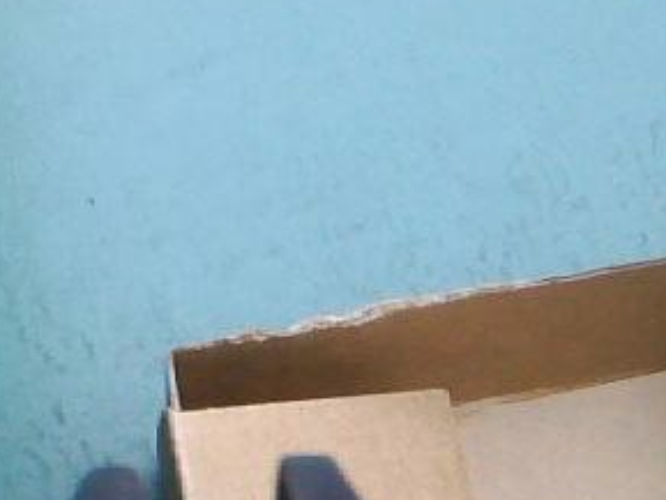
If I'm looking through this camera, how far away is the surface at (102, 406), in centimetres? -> About 39.2 centimetres
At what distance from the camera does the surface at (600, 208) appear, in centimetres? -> About 44.7 centimetres
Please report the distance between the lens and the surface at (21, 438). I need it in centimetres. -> About 38.3 centimetres
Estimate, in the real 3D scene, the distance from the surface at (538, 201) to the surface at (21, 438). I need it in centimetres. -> About 21.1 centimetres
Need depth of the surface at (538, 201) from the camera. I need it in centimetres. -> About 44.4 centimetres
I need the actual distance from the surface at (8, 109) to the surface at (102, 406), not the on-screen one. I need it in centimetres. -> About 12.0 centimetres
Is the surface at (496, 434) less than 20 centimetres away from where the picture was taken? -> No
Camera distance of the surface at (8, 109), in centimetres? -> About 42.1 centimetres
